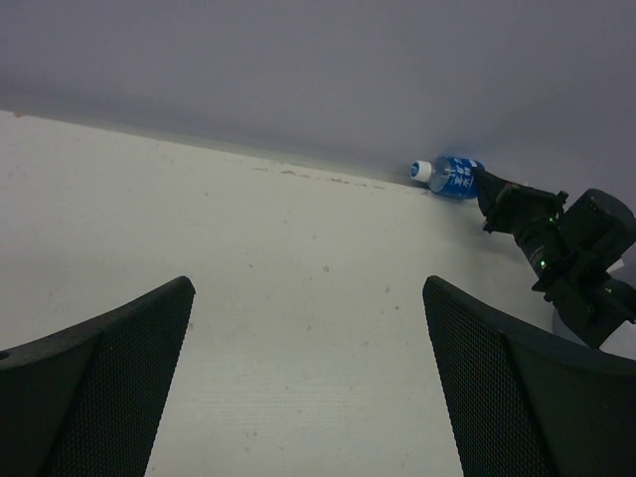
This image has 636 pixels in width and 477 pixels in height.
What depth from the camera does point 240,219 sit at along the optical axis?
493 mm

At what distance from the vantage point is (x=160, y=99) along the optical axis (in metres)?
0.487

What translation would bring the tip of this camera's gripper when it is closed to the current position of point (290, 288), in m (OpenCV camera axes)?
(-0.033, 0.033, 0.326)

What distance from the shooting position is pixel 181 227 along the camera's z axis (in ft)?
1.507

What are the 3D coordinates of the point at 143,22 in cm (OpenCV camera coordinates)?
(-18.9, -22.9, 40.0)

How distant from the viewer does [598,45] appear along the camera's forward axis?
46.7 cm

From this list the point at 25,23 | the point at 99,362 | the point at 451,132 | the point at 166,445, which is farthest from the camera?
the point at 451,132

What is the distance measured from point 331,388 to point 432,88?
0.395 m

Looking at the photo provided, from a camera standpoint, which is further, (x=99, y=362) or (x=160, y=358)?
(x=160, y=358)

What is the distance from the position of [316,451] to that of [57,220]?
0.370 meters

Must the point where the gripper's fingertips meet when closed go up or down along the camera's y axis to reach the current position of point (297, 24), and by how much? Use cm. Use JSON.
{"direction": "up", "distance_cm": 25.9}

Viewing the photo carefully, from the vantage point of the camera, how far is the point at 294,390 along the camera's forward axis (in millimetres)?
421

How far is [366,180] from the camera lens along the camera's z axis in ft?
1.980

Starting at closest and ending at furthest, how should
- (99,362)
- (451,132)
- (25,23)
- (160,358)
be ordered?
(99,362) → (160,358) → (25,23) → (451,132)

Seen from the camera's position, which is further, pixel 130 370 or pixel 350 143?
pixel 350 143

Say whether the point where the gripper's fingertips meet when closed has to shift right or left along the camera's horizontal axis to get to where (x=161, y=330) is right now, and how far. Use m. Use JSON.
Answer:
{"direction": "left", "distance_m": 0.045}

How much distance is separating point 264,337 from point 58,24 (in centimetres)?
39.4

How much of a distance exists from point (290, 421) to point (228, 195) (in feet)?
0.925

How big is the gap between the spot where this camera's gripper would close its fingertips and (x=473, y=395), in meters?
0.069

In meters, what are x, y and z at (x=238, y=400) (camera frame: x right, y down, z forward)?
(-0.088, 0.164, 0.396)

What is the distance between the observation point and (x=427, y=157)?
62.4 centimetres

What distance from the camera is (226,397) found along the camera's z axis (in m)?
0.393

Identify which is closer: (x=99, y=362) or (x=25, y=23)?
(x=99, y=362)

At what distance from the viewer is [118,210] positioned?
0.442 meters

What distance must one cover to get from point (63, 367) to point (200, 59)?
442 mm

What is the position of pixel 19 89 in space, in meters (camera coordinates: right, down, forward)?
(-0.365, -0.181, 0.458)

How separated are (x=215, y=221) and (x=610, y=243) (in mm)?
447
